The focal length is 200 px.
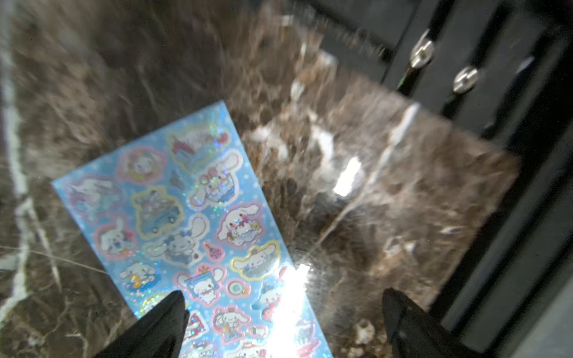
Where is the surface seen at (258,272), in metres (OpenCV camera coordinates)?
(-0.013, 0.044, 0.107)

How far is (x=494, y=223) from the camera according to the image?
0.361 ft

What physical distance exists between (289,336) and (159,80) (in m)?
0.140

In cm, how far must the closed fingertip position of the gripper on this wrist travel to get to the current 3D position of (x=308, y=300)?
2.5

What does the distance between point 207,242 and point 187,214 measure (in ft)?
0.054

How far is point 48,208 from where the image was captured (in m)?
0.093

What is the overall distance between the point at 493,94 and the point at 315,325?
149mm

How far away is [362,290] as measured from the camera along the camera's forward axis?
0.373 ft

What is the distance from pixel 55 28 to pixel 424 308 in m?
0.219

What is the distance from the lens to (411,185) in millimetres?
102

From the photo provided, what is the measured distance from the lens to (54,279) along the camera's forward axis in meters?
0.101

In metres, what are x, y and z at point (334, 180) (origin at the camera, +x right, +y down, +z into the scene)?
(0.025, -0.001, 0.099)

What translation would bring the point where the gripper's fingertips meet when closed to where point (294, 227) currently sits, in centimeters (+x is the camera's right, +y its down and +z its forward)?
(0.5, -3.0, 0.8)

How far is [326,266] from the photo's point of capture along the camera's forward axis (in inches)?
4.29

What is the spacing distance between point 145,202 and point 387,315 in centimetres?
12.3

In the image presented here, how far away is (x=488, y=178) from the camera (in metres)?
0.104

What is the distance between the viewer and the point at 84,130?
87 millimetres

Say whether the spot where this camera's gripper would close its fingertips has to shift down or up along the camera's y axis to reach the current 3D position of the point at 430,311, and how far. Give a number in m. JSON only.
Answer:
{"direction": "down", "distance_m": 0.021}

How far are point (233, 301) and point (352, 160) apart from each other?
94mm

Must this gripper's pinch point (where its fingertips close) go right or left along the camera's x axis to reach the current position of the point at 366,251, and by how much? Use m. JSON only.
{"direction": "right", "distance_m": 0.045}

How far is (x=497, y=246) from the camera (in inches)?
4.43

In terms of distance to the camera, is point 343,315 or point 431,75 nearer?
point 431,75

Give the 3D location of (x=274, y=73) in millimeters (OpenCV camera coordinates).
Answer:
(-4, -45, 87)

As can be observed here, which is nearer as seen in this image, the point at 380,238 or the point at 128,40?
the point at 128,40

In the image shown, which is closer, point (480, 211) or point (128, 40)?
point (128, 40)
